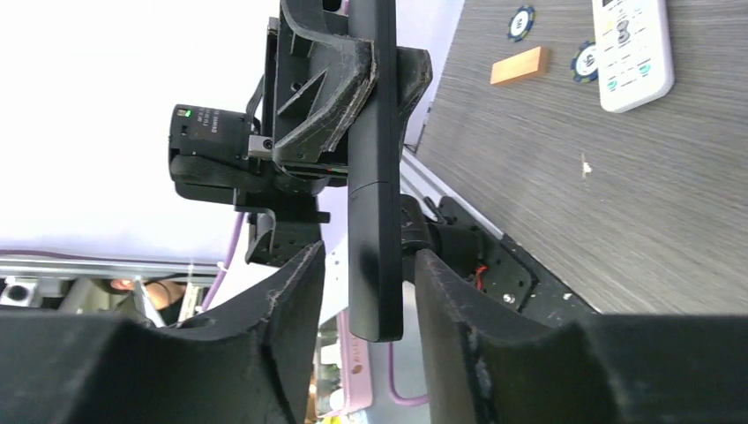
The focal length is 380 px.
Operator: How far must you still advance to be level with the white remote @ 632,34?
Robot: 20.7 centimeters ahead.
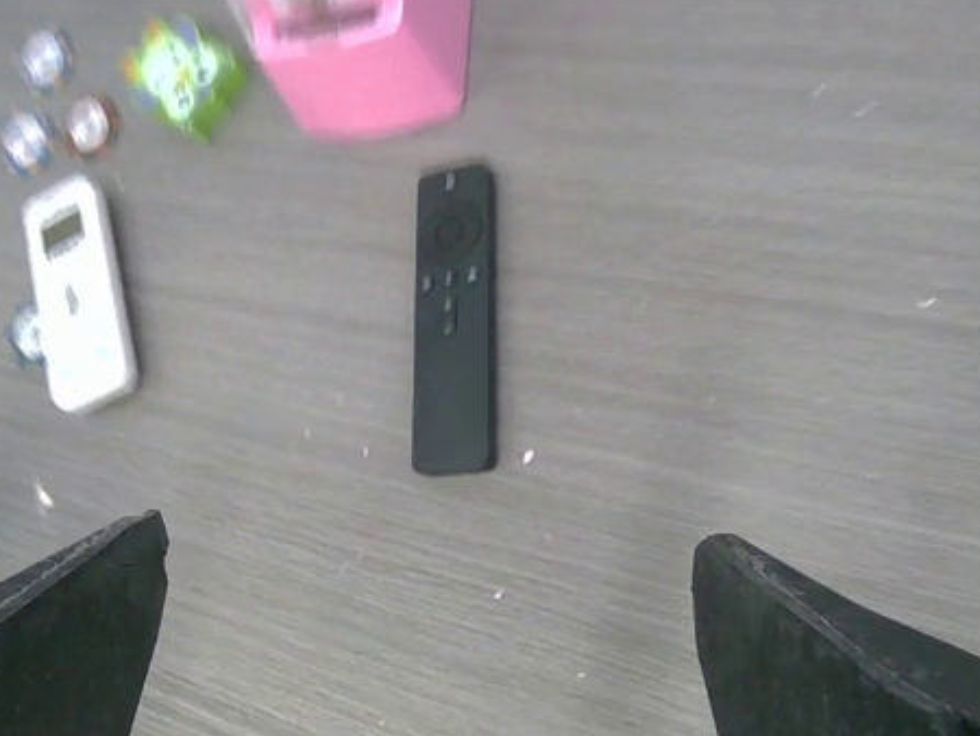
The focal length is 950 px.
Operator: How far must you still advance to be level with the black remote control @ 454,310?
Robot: 24.2 centimeters ahead.
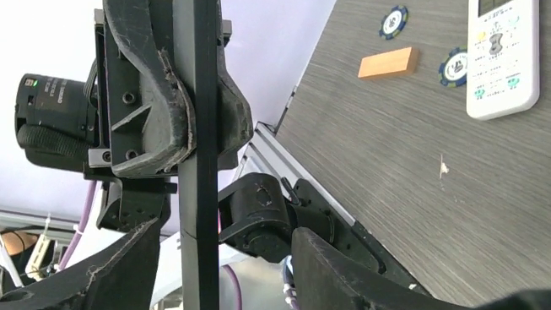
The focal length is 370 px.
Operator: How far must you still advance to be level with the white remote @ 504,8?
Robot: 22.4 centimeters ahead.
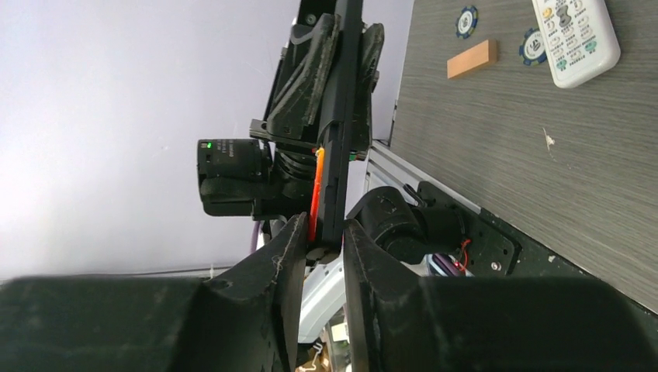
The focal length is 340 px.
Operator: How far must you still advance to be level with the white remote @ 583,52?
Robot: 17.8 centimeters ahead.
